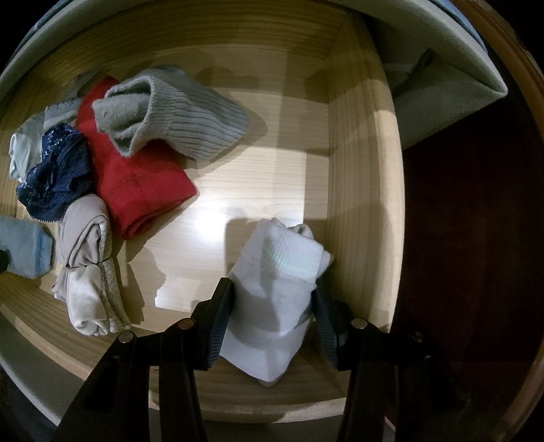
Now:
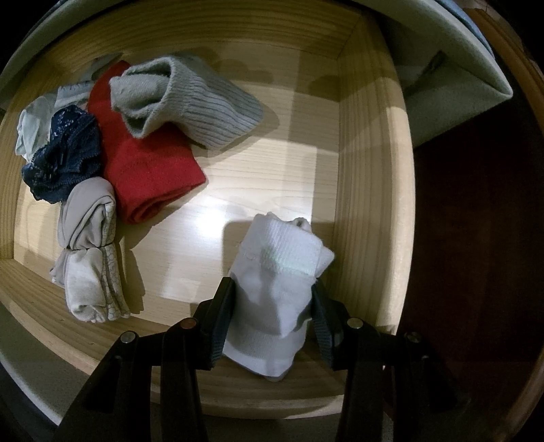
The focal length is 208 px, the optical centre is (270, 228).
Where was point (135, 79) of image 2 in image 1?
[117, 101]
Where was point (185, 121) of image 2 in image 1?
[170, 138]
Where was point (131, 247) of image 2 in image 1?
[128, 260]
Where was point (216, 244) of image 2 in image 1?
[209, 255]
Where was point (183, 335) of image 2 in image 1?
on the gripper
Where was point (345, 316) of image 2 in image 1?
on the gripper
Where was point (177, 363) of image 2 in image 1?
on the gripper
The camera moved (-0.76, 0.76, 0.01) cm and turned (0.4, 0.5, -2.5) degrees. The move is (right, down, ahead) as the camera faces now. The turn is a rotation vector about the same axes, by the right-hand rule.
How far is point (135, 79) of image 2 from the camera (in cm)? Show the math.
Match in image 1: (117, 101)
Lens distortion: too large to triangulate
Depth: about 7.9 cm
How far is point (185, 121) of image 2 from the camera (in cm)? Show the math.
Match in image 1: (170, 138)
Lens distortion: too large to triangulate
Depth: about 11.5 cm
